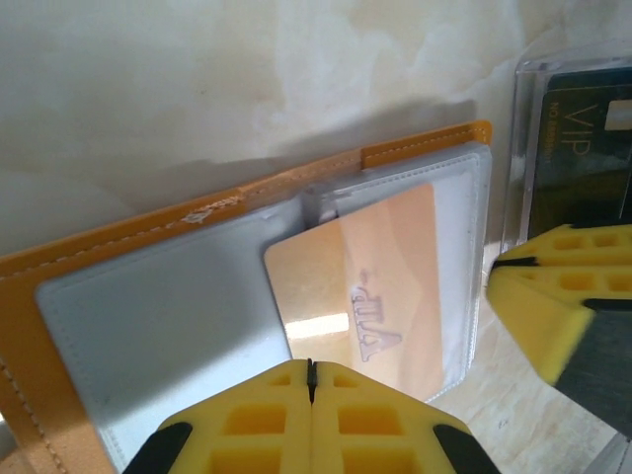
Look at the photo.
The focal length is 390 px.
Query: Find the real distance, not the image one, between the tan credit card at (375, 286) and pixel (200, 284). In m, please.
Result: I get 0.051 m.
Query: Find the real distance, not the image one, between pixel (424, 416) and pixel (89, 288). In m, please.
Result: I get 0.068 m.
Query: Find the real distance, not the image one, between pixel (291, 130) and pixel (548, 206). In m, please.
Result: I get 0.132 m.
